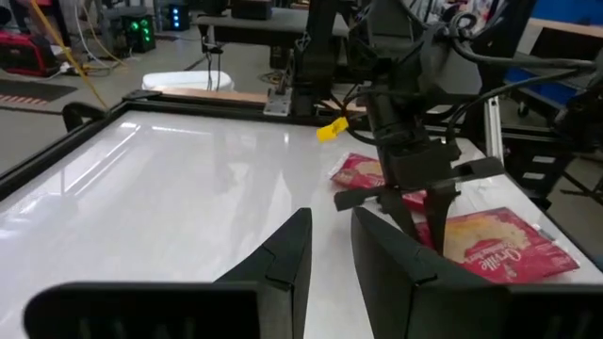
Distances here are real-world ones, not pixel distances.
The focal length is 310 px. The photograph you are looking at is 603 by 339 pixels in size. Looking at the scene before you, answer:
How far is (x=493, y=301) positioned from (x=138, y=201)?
1.433ft

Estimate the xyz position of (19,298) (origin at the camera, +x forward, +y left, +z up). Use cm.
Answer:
(27.5, 25.8, -11.4)

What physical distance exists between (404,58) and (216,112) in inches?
17.74

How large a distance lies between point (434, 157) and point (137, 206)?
14.12 inches

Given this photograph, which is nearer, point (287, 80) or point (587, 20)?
point (287, 80)

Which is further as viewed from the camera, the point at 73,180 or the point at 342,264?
the point at 73,180

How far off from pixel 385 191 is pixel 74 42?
4824mm

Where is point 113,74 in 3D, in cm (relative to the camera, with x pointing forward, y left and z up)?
(344.5, 217.1, 111.5)

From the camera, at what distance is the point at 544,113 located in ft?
8.990

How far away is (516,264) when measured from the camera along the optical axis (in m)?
0.335

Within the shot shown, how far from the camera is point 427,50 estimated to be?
272 mm

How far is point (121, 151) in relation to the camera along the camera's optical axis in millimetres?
503

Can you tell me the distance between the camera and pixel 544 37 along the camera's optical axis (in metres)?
2.701

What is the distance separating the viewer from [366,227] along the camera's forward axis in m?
0.087

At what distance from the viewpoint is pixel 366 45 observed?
1.084 feet

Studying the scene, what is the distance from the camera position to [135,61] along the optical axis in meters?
3.973

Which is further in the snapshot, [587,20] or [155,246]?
[587,20]
